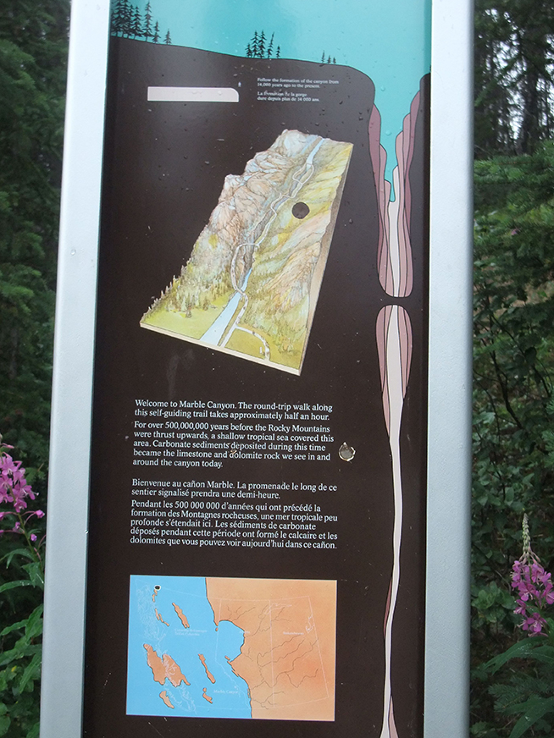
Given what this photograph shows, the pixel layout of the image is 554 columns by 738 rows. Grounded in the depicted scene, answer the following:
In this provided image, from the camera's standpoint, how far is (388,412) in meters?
1.33

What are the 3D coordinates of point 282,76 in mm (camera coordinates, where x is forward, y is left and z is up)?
(1390, -12, 622)

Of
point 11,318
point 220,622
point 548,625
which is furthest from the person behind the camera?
point 11,318

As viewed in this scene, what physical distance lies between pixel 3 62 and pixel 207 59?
2.25 meters

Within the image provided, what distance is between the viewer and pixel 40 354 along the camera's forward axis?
12.0ft

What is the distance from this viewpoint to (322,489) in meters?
1.33

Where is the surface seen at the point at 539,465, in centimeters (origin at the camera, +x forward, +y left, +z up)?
(336, -135, -50)

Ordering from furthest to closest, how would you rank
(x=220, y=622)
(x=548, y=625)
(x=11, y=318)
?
(x=11, y=318) > (x=548, y=625) > (x=220, y=622)

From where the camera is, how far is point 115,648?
1323 millimetres

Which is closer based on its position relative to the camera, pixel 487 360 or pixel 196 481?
pixel 196 481

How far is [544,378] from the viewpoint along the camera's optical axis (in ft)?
11.4

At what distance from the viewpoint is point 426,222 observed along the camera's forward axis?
4.44ft

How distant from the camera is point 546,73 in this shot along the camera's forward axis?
359 centimetres

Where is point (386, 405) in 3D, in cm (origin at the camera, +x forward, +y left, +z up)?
(134, -22, -8)

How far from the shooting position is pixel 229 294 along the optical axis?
1.36m

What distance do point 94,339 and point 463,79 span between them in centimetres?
93

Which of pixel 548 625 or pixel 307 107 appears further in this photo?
pixel 548 625

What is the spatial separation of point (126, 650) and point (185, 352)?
2.02ft

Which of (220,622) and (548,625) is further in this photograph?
(548,625)

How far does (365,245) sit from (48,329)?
8.08ft

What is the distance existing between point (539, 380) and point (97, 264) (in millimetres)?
2498

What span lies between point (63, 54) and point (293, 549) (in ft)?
10.8

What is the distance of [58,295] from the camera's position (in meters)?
1.35
